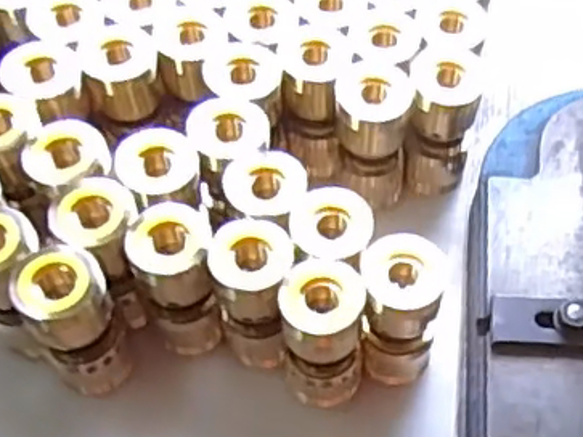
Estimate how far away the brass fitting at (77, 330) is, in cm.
46.1
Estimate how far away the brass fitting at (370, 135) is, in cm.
53.5
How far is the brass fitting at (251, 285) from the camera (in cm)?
47.4
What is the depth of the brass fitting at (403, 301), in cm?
47.6
